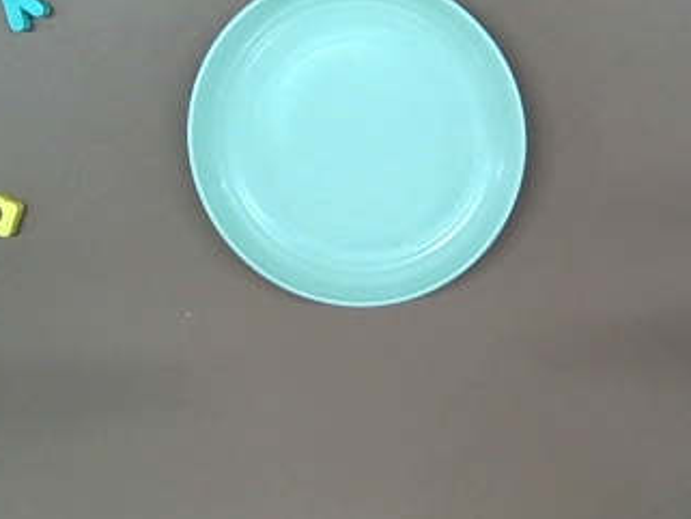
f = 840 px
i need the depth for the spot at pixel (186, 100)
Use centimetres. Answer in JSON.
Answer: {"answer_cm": 53}
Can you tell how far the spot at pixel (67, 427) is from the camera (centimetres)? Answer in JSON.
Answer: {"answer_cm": 60}
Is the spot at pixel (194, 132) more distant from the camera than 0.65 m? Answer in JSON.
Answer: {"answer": false}
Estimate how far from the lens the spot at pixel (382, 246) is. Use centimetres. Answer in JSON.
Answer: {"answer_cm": 53}
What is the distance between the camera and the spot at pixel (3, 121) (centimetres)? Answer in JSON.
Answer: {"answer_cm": 54}
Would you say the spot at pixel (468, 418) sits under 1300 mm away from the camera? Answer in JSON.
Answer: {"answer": true}
